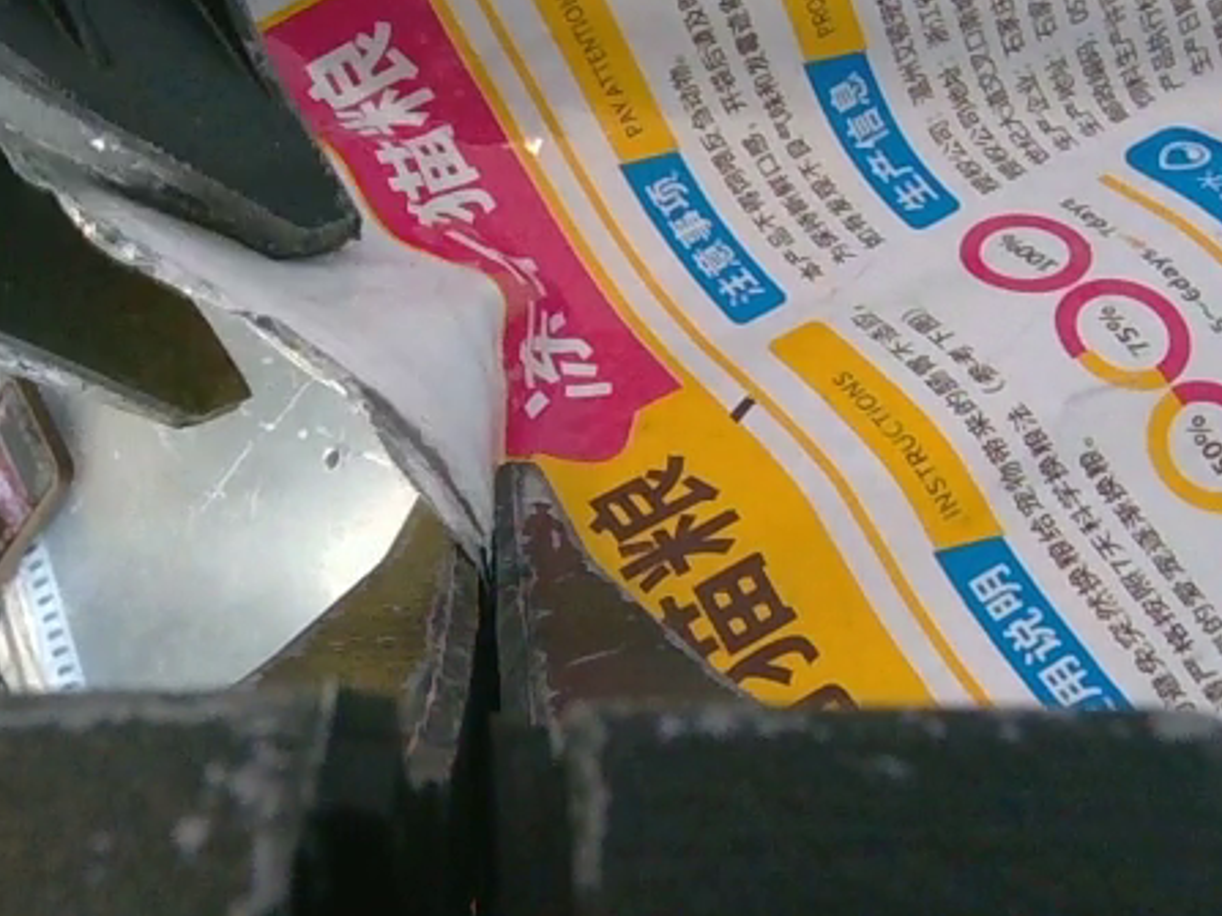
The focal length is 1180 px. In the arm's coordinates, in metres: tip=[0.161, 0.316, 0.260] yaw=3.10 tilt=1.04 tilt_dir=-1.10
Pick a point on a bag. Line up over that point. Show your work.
Bag: pixel (1023, 313)
Going straight down, the gripper lands at: (597, 458)
Error right in the picture ≈ 0.046 m
Error up in the picture ≈ 0.020 m
Picture right, in the arm's axes = (cos(yaw), sin(yaw)) = (cos(3.10), sin(3.10)) = (-0.999, 0.042)
Picture up, in the arm's axes = (-sin(yaw), cos(yaw)) = (-0.042, -0.999)
Move = error right × picture right + error up × picture up = 0.046 × (-0.999, 0.042) + 0.020 × (-0.042, -0.999) = (-0.047, -0.018) m
New position = tip + move = (0.161, 0.316) + (-0.047, -0.018) = (0.114, 0.298) m
Distance to move = √((-0.047)² + (-0.018)²) = 0.050 m
Lined up to begin with (within 0.02 m)? 0.050 ≥ 0.02, so no
